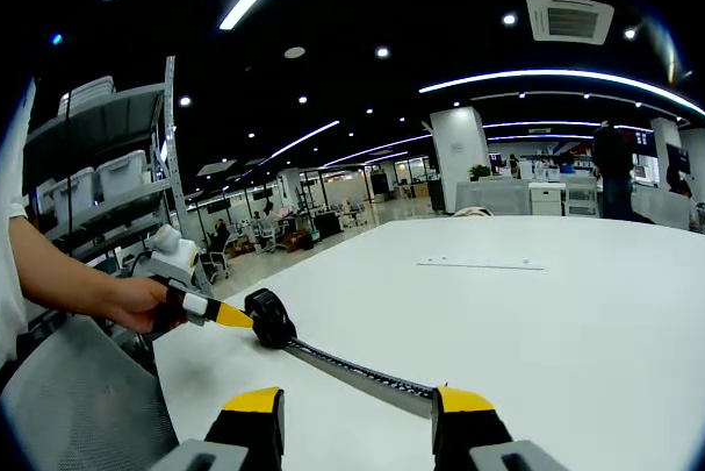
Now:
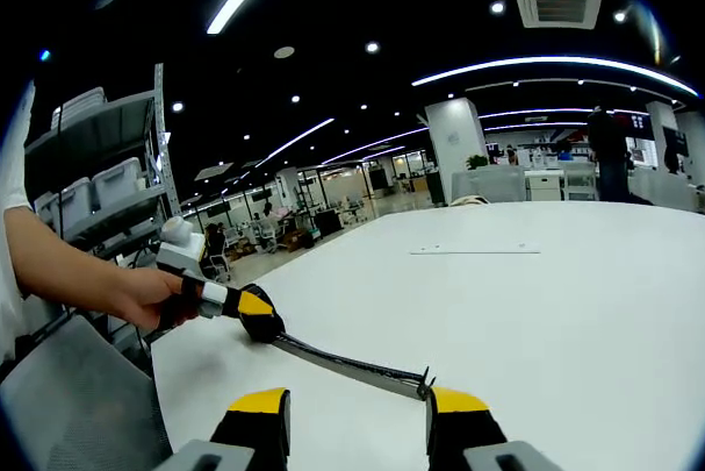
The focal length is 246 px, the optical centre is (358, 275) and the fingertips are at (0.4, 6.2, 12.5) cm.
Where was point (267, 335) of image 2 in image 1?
[278, 340]
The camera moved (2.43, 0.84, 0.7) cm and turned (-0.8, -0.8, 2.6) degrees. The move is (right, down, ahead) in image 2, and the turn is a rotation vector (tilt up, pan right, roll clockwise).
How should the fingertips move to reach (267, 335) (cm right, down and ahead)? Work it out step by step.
Same point in image 1: (278, 340)
Lens distortion: too large to triangulate
Depth ≈ 34.3 cm
Right of the camera ≈ -13.7 cm
Down from the camera ≈ 9.1 cm
Offset = (right, down, depth) − fingertips = (-13.7, 9.1, 34.3) − (0.4, 6.2, 12.5) = (-14.1, 2.9, 21.8) cm
Would the fingertips close on that exact spot? no
